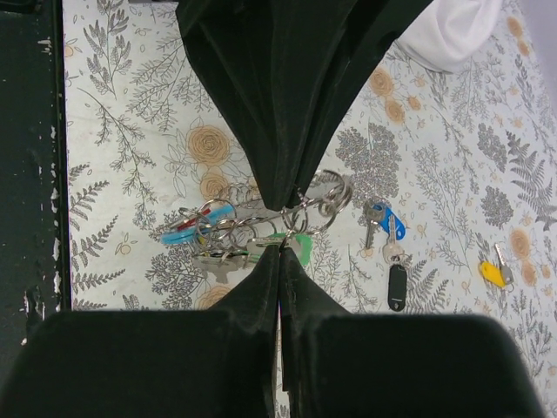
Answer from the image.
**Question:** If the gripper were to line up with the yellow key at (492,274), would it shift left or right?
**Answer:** right

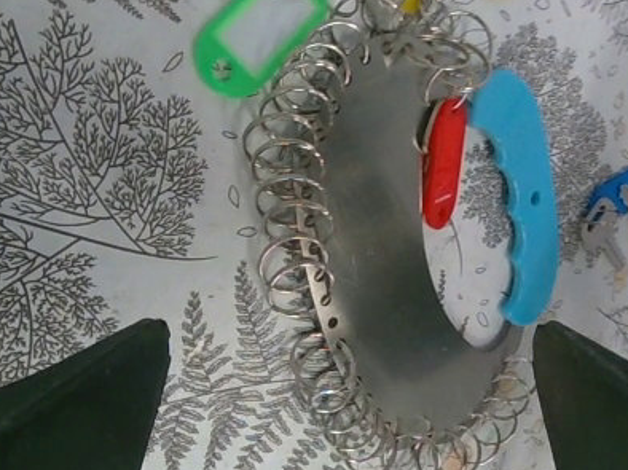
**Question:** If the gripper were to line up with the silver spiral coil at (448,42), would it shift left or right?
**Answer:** right

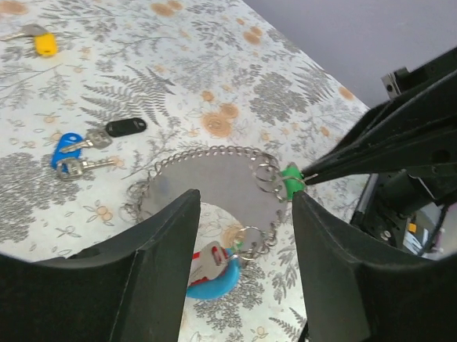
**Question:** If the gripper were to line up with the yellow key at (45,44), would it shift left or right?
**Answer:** left

